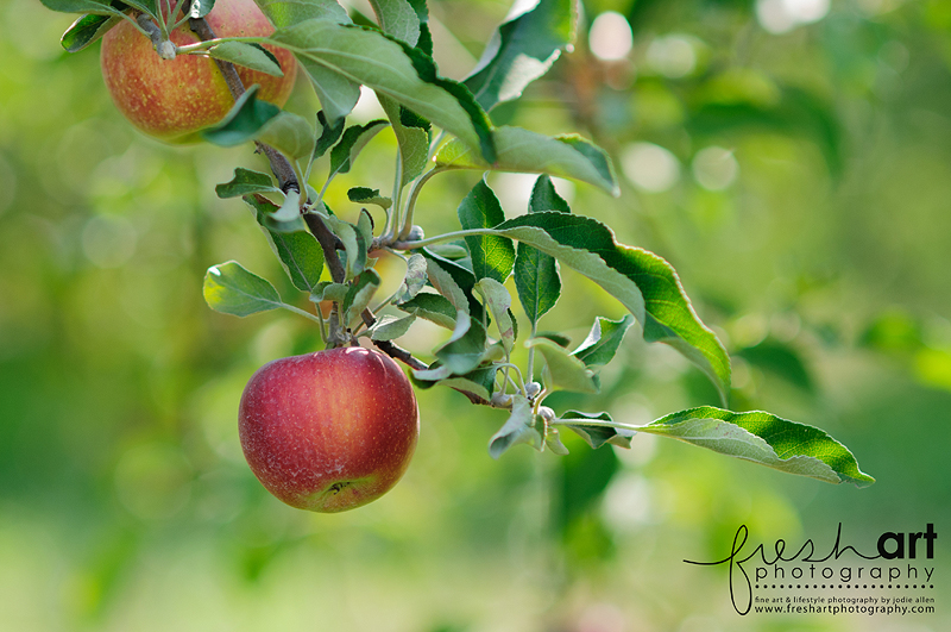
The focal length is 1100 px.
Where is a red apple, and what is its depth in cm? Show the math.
Position in the image: (328, 427)
Opposite edges: (243, 442), (419, 415)
Span in the image = sqrt((419 - 243)**2 + (442 - 415)**2) = 178 px
Real span ~ 7.5 cm
Depth = focal length * real span / span in the image = 1100 * 7.5 / 178 = 46.3 cm
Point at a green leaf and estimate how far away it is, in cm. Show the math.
Position in the image: (627, 283)
Opposite edges: (527, 214), (729, 360)
Span in the image = sqrt((729 - 527)**2 + (360 - 214)**2) = 249 px
Real span ~ 9.4 cm
Depth = focal length * real span / span in the image = 1100 * 9.4 / 249 = 41.5 cm
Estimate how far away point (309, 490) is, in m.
0.465
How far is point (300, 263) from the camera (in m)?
0.469
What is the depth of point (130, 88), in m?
0.477
